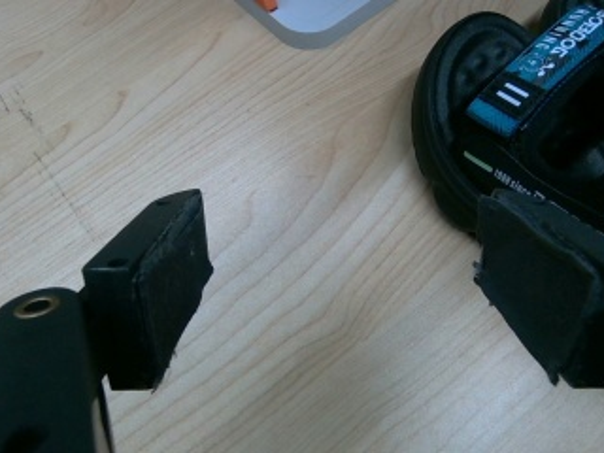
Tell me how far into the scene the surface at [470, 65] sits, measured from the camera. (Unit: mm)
Approximately 179 mm
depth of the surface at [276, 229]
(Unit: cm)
Approximately 19.2 cm
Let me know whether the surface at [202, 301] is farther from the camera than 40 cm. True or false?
False
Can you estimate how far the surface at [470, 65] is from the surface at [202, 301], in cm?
Approximately 15.8 cm
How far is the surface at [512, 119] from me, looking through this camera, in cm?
Approximately 14.9 cm
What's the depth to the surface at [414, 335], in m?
Approximately 0.171 m
